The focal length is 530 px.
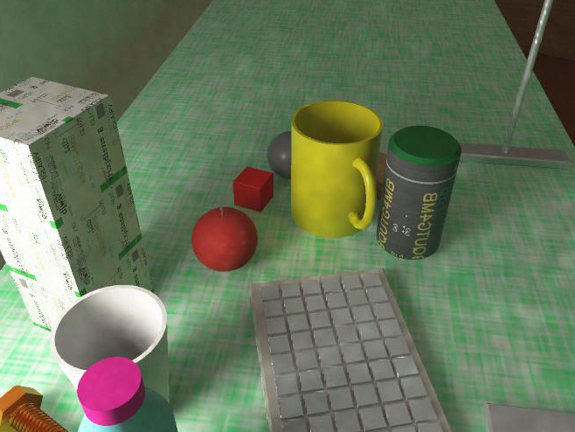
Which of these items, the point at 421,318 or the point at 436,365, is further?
the point at 421,318

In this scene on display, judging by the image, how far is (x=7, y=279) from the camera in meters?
0.518

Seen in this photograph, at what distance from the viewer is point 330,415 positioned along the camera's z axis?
1.288 ft

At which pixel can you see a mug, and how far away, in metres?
(334, 167), 0.507 metres

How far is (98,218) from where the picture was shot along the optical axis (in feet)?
1.318

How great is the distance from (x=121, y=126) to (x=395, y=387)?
52.6 cm

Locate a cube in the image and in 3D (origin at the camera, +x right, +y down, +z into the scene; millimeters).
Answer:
[253,189], at (-36, -29, 579)

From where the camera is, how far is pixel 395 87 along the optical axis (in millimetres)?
841

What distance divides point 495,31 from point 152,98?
2.254ft

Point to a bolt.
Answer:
(32, 424)

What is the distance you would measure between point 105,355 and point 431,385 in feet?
0.814

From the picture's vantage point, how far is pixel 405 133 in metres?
0.494

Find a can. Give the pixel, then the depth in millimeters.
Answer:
(417, 191), 479 millimeters

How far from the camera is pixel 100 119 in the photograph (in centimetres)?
37.5

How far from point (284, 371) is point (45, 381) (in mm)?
191

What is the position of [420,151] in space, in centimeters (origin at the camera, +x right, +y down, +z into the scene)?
(11.9, -5.7, 47.0)

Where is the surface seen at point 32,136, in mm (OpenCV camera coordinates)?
(-157, -49, 332)

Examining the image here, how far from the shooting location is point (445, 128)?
74.3cm

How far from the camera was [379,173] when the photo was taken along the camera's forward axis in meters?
0.610

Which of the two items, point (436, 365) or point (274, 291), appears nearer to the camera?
point (436, 365)
